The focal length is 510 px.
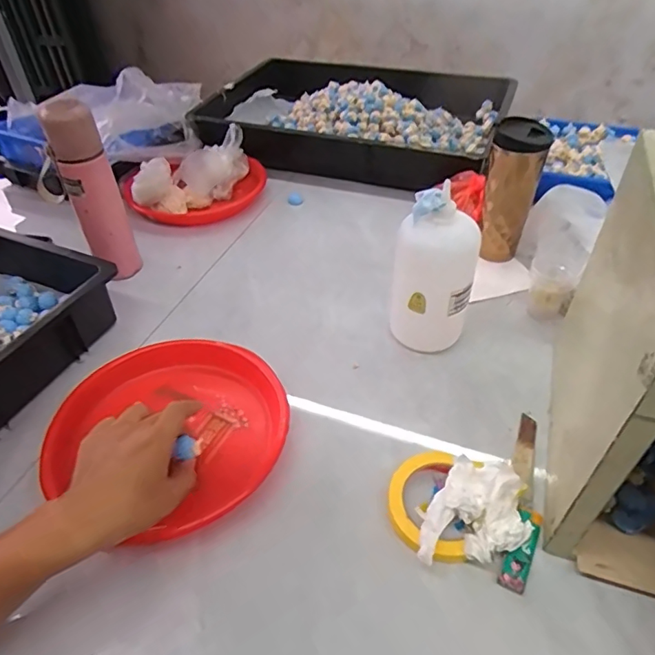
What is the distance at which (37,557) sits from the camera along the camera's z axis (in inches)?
15.36

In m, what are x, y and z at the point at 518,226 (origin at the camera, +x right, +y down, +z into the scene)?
(0.281, -0.149, 0.754)

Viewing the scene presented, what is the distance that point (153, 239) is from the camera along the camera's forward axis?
0.859 metres

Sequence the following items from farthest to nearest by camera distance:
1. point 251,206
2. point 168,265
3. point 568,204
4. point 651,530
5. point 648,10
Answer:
1. point 648,10
2. point 251,206
3. point 168,265
4. point 568,204
5. point 651,530

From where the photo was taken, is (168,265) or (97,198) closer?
(97,198)

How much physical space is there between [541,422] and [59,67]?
7.897 ft

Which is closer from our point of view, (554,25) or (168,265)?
(168,265)

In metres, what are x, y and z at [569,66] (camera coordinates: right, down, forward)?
(0.878, -0.946, 1.856)

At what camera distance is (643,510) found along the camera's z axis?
1.580 ft

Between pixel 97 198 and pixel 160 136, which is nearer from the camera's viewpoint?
pixel 97 198

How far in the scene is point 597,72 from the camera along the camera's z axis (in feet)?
5.946

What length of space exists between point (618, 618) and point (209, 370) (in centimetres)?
47.5

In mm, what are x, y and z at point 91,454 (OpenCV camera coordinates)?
(-201, 109, 433)

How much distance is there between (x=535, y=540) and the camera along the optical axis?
480 mm

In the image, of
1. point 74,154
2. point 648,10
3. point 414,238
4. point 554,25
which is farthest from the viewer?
point 554,25

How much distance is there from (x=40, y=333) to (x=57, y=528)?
26.4cm

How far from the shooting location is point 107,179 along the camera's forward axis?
0.680 meters

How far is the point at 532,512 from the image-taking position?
491mm

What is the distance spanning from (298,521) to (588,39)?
198.6cm

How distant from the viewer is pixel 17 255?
2.354 ft

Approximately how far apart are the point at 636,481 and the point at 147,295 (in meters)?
0.648

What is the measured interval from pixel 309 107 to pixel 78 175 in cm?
57.3

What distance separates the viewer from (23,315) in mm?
679
